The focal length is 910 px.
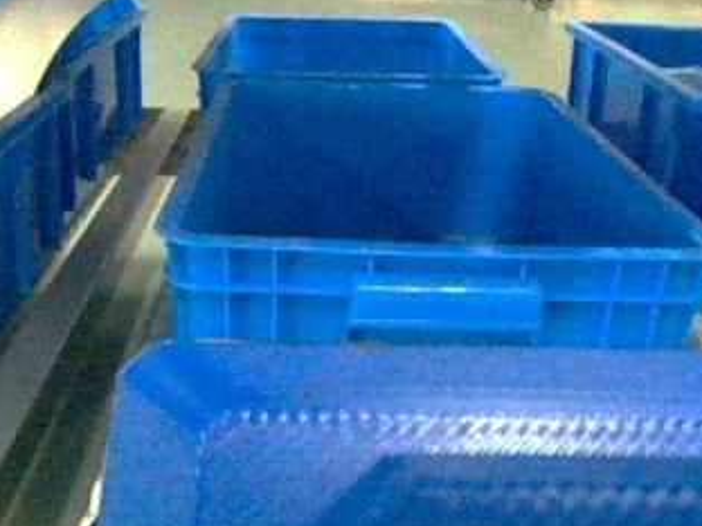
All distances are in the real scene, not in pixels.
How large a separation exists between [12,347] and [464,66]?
669mm

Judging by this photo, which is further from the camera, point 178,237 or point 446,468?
point 178,237

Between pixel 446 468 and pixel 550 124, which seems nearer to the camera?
pixel 446 468

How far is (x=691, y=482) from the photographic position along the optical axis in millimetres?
77

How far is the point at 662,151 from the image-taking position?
96.3 cm

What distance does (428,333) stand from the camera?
51.2cm

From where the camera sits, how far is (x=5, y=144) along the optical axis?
2.130 ft

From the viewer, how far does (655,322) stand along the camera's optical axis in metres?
0.514

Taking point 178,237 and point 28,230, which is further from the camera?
point 28,230

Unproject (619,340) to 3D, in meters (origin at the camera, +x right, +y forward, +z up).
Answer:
(0.154, 0.520, -0.045)

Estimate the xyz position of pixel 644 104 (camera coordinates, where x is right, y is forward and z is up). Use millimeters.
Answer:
(331, 1019, 179)

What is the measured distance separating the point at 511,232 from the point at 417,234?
0.312 ft

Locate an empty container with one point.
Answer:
(433,196)

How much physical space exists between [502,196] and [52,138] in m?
0.435

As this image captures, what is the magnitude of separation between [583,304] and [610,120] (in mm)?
705

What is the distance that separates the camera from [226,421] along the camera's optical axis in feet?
0.350

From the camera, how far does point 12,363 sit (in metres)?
0.635

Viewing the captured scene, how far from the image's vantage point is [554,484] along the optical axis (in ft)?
0.253
